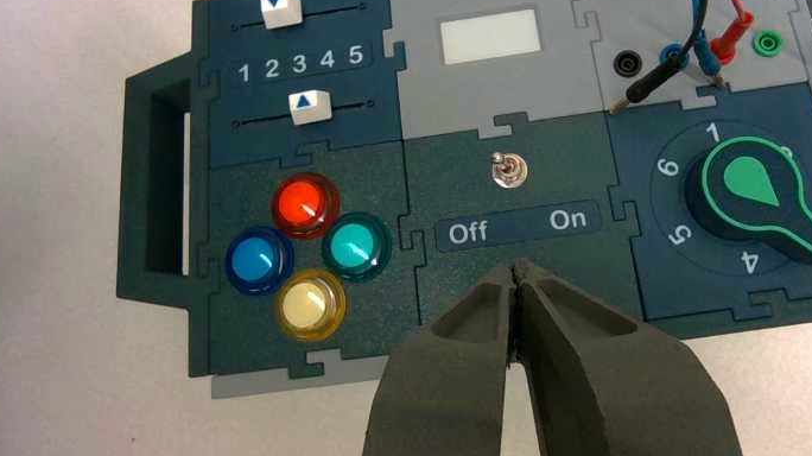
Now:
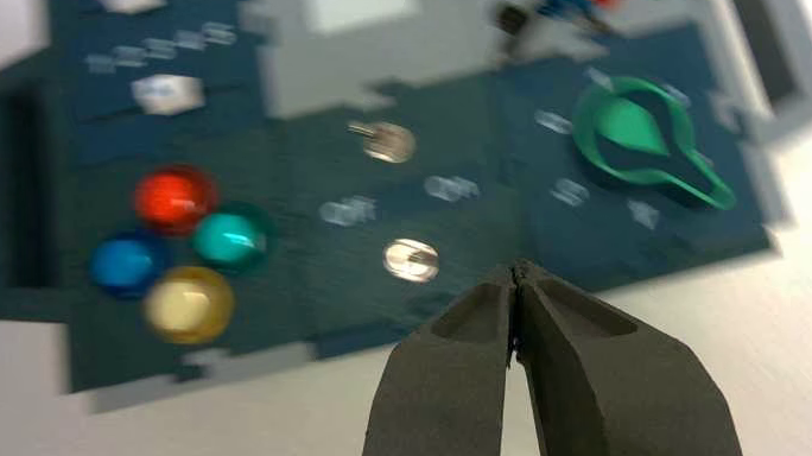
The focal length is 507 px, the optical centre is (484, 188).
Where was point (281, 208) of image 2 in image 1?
[402, 222]
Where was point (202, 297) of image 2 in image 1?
[321, 299]
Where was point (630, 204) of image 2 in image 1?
[739, 252]
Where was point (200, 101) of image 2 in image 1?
[331, 115]
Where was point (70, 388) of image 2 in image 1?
[194, 373]
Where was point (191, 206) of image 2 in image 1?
[319, 212]
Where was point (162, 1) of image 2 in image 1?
[298, 19]
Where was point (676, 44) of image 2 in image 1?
[787, 103]
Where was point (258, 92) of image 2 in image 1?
[386, 111]
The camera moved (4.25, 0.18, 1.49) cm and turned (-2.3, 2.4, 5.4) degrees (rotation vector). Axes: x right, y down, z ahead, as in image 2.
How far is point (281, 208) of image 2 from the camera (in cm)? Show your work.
Same point in image 1: (402, 222)
Lens distortion: small
With the camera's turn undone = (402, 222) rotated by (2.3, -2.4, -5.4) degrees = (383, 210)
Parallax in x = 383 − 281 = 102 px
Pixels from centre = 383 − 484 = -101 px
Depth = (focal length × move right − pixels from centre × move ahead) ÷ parallax = (507 × 4.25 − (-101) × 1.49) ÷ 102 = (2154.75 − (-150.49)) ÷ 102 = 2305.24 ÷ 102 = 22.6 cm
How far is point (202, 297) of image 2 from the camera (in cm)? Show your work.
Same point in image 1: (321, 299)
Lens distortion: small
With the camera's turn undone = (321, 299) rotated by (2.3, -2.4, -5.4) degrees = (309, 295)
Parallax in x = 309 − 202 = 107 px
Pixels from centre = 309 − 484 = -175 px
Depth = (focal length × move right − pixels from centre × move ahead) ÷ parallax = (507 × 4.25 − (-175) × 1.49) ÷ 107 = (2154.75 − (-260.75)) ÷ 107 = 2415.5 ÷ 107 = 22.6 cm
